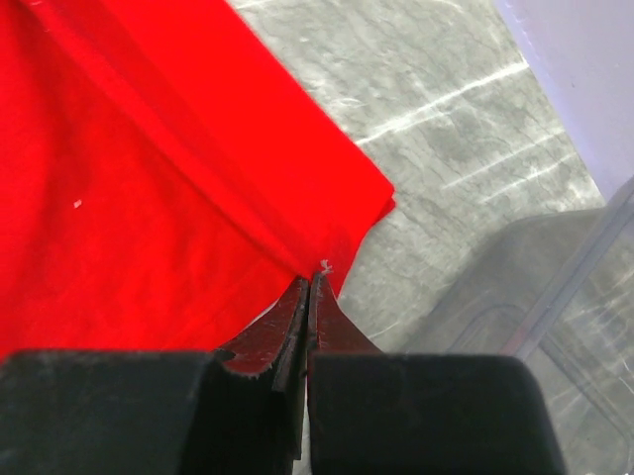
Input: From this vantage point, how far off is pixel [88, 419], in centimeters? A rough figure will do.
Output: 3 cm
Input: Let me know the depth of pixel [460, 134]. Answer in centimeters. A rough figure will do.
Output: 21 cm
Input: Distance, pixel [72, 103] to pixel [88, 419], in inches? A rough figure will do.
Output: 7 in
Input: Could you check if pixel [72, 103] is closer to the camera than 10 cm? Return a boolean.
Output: false
